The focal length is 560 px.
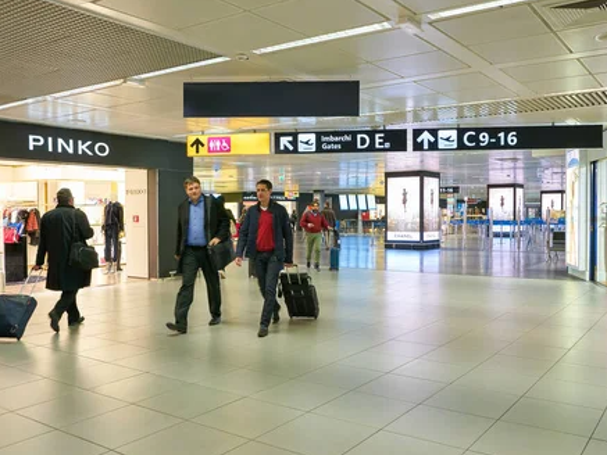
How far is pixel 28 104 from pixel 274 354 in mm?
5489

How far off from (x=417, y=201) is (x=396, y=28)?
16.0 m

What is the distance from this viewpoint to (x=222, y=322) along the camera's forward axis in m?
6.82

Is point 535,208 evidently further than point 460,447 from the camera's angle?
Yes

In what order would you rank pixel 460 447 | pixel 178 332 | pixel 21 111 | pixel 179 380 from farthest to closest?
1. pixel 21 111
2. pixel 178 332
3. pixel 179 380
4. pixel 460 447

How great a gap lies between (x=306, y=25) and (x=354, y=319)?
3.58 metres

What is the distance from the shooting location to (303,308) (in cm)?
689

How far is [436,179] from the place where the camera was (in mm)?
21246

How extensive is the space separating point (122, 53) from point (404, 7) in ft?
9.27

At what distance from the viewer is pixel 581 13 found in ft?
14.5

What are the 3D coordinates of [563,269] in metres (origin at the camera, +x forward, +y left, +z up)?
(12.79, -6.04, -0.98)

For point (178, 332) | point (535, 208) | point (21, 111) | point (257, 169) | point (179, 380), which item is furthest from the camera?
point (535, 208)

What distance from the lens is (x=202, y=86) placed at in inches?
251

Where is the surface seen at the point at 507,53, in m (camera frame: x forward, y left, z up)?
(5.56, -2.05, 1.75)

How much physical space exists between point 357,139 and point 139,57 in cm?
402

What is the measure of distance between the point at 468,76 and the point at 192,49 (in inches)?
125

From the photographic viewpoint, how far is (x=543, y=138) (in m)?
8.30

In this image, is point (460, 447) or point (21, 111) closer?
point (460, 447)

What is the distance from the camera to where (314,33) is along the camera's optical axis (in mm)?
4971

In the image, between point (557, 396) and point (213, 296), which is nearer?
point (557, 396)

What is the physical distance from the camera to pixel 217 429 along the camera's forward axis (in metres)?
3.38

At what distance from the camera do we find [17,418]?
3653 millimetres

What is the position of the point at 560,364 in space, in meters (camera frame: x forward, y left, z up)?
(4.72, -2.20, -1.17)
